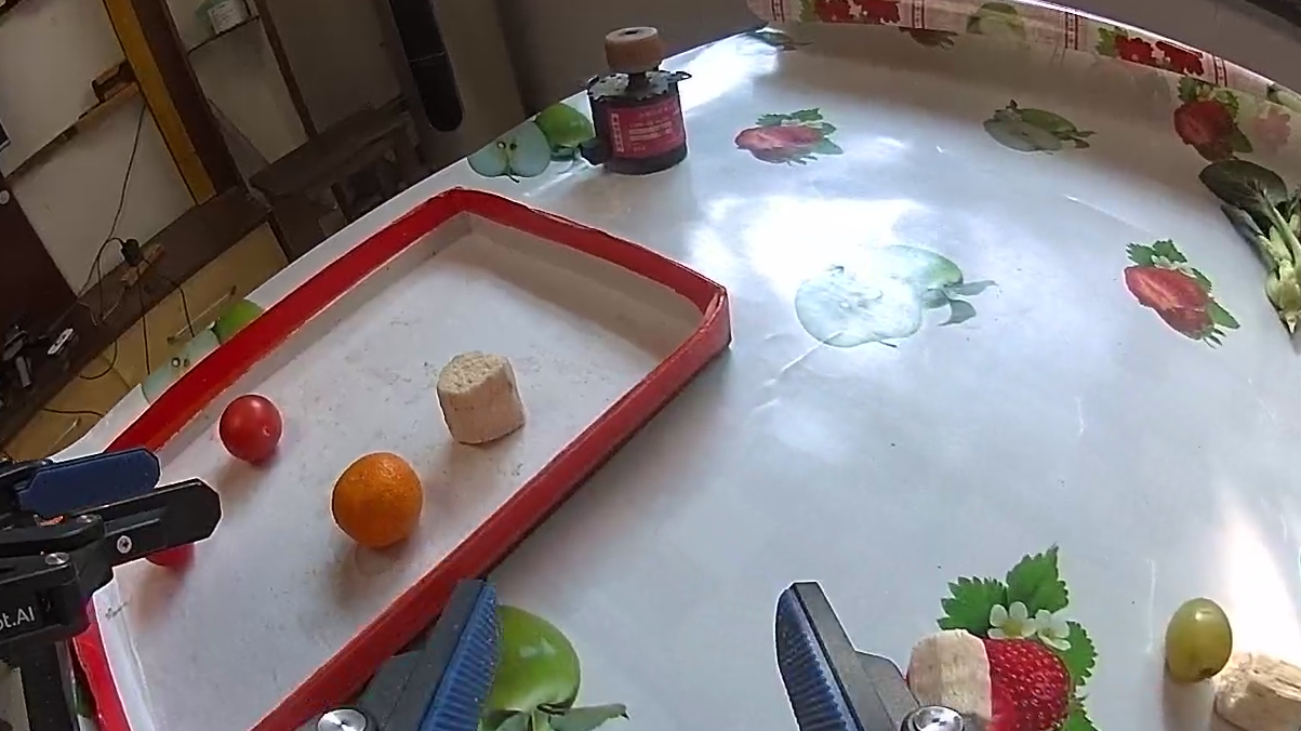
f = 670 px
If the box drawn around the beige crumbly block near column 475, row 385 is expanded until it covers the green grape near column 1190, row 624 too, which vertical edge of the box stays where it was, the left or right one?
Left.
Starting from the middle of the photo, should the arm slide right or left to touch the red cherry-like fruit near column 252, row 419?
Left.
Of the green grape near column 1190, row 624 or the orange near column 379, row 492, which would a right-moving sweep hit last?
The green grape.
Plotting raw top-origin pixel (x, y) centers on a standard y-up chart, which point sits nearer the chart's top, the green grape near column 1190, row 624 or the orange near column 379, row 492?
The green grape.
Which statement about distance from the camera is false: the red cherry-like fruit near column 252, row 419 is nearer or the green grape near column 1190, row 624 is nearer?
The red cherry-like fruit is nearer.
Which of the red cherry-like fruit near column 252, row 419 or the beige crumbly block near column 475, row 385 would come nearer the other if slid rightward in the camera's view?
The red cherry-like fruit.
